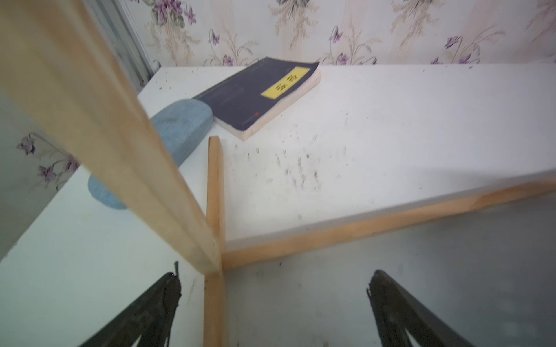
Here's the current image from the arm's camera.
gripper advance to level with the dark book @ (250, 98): 25.5 cm.
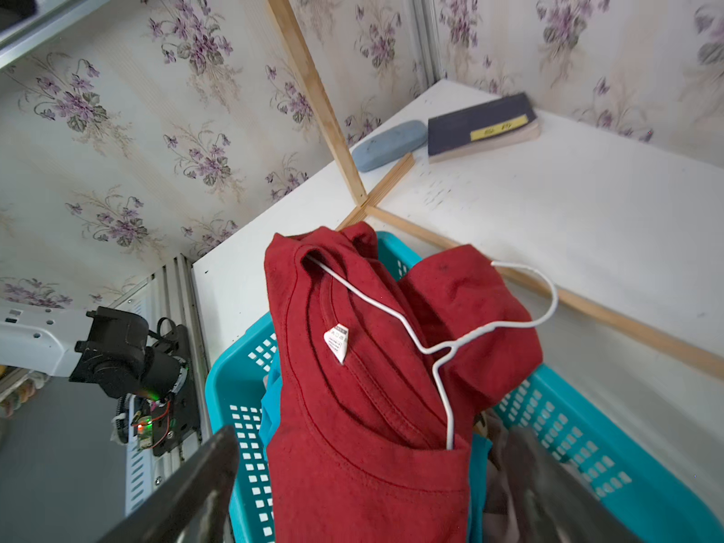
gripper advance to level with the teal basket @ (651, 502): 4.7 cm.
